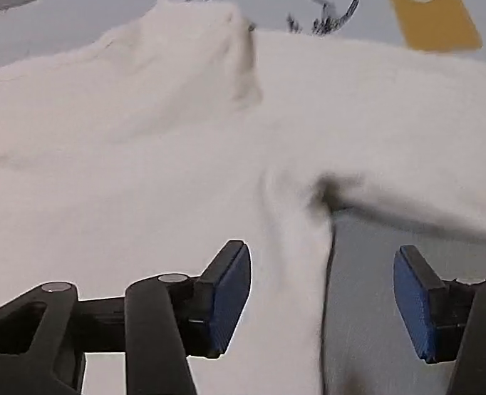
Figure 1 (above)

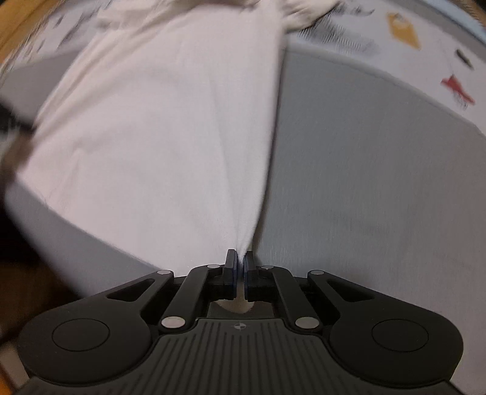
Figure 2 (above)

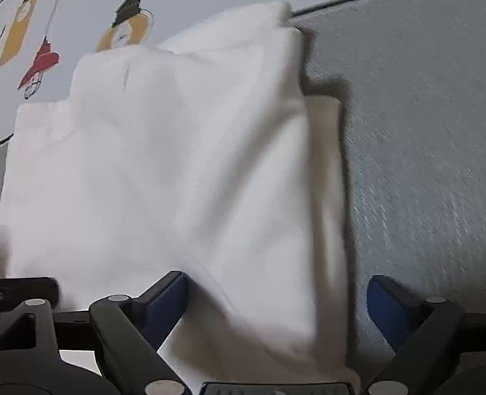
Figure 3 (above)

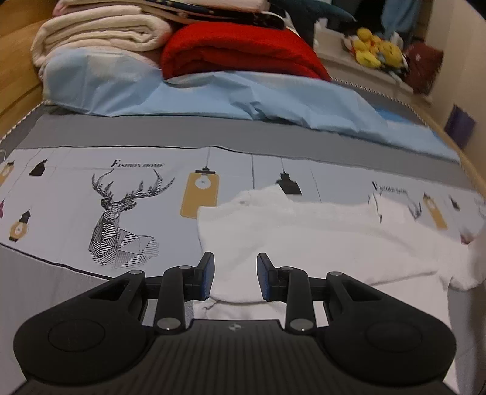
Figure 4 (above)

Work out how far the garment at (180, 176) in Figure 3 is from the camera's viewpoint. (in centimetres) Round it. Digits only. 16
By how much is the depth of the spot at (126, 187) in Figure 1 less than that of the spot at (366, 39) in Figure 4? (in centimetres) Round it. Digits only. 60
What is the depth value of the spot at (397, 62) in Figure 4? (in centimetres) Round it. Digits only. 93
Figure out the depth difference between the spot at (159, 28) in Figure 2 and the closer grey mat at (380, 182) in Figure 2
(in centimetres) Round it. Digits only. 6
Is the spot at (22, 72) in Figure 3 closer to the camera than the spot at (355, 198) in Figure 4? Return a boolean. True
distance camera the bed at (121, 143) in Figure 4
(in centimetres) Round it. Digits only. 50
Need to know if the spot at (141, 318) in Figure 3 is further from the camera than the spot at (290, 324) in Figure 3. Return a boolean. False
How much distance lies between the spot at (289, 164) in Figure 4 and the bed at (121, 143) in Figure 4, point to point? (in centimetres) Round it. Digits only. 41
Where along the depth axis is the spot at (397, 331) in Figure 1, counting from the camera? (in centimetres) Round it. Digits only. 26
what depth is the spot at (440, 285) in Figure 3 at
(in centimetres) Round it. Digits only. 14
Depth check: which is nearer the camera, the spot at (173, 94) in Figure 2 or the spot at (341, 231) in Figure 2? spot at (341, 231) in Figure 2
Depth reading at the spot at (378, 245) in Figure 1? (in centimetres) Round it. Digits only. 29
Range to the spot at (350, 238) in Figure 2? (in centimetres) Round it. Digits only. 17
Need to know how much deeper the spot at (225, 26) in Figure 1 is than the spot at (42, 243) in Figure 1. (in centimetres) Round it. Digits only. 9
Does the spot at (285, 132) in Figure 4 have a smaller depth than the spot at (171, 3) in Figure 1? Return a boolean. False
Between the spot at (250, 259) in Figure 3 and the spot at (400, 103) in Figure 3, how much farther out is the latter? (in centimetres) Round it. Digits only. 3
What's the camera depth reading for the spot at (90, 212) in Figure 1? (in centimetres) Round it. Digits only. 35
